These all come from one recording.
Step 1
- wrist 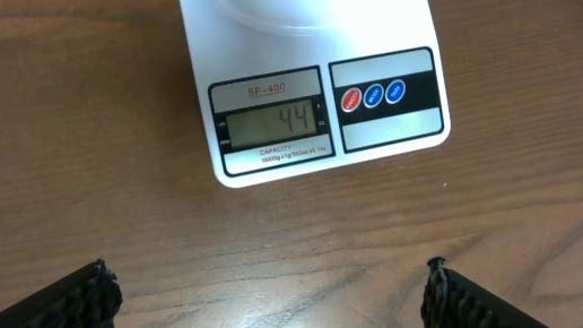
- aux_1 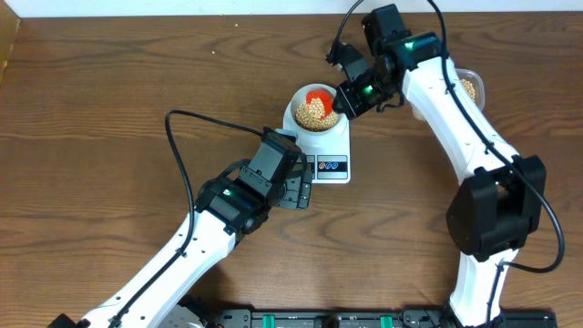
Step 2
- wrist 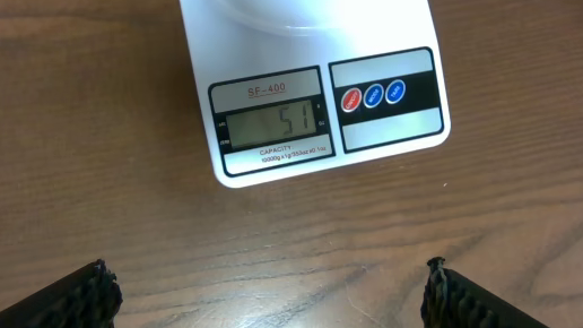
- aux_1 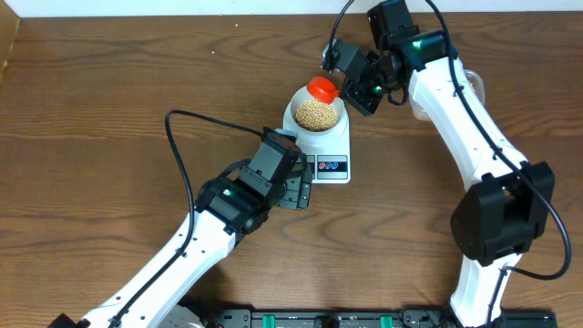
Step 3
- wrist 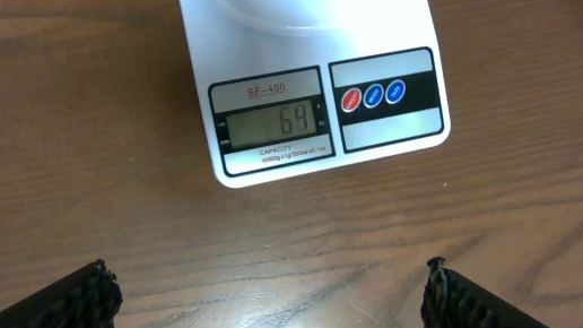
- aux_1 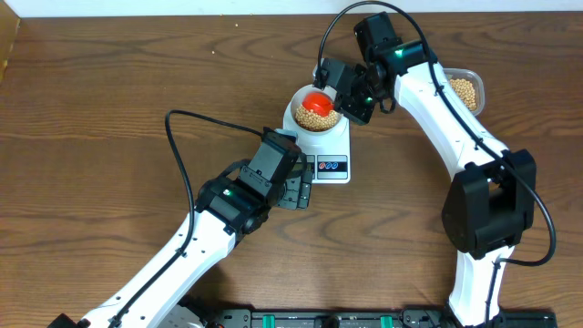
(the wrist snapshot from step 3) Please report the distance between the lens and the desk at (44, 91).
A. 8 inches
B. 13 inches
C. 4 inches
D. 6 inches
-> A.
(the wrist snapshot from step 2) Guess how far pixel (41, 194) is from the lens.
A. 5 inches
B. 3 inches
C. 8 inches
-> C.
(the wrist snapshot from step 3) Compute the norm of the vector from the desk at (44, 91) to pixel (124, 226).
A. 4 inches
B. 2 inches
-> A.
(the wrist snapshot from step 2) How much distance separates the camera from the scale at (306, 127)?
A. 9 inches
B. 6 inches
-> A.
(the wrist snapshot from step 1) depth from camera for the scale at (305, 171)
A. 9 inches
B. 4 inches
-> A.
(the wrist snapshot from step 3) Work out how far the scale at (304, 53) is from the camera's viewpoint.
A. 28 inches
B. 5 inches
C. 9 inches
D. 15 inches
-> C.
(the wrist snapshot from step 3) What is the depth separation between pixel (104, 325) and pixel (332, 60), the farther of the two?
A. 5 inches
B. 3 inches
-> A.
